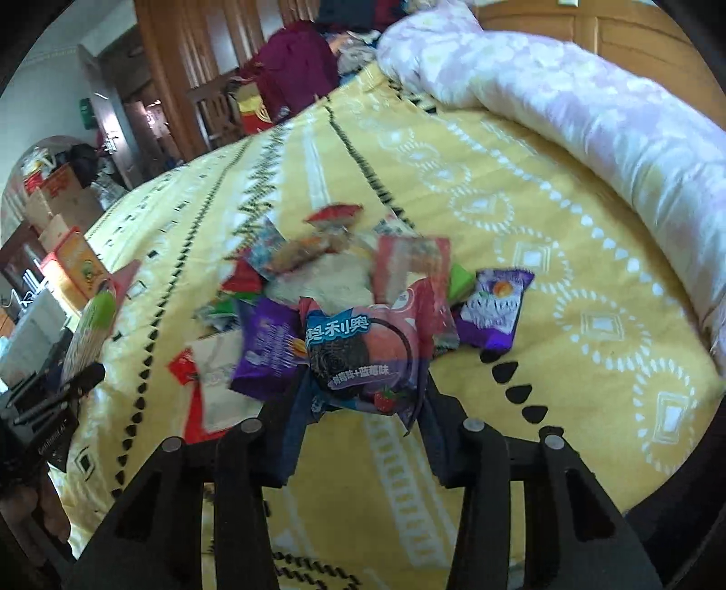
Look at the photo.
Question: From this vantage point, how far off is pixel (209,313)?
Answer: 23.6 centimeters

Question: I'd like the distance from the camera to pixel (573,198).
Answer: 23.1 centimeters

Question: Between pixel (382,541) and pixel (325,236), how far is it?
Answer: 25.1 centimeters

